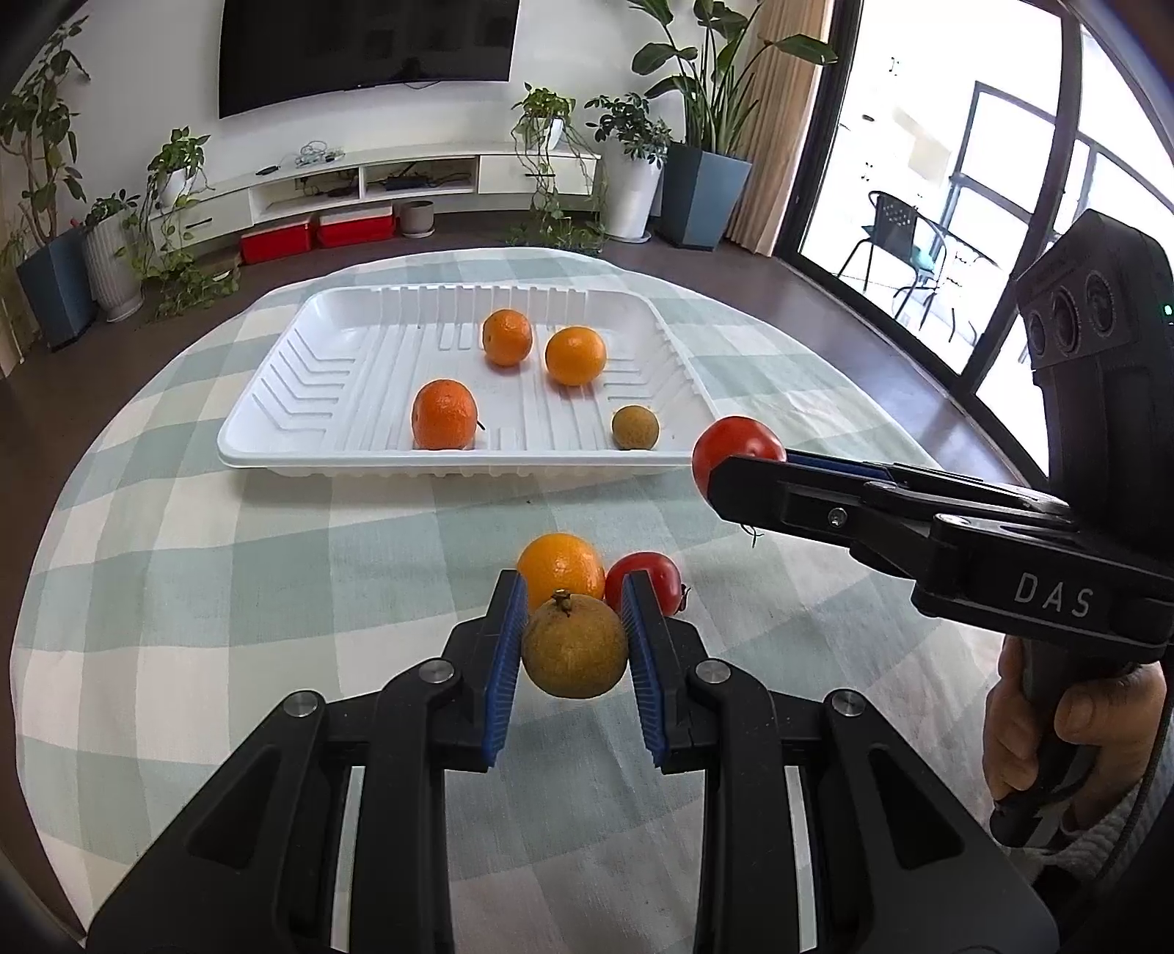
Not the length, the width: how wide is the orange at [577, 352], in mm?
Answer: The orange at [577, 352] has a width of 38 millimeters.
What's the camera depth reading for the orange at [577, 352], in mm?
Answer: The z-distance from the camera to the orange at [577, 352] is 274 millimeters.
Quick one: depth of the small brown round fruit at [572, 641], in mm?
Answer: Measured from the camera, the small brown round fruit at [572, 641] is 98 millimeters away.
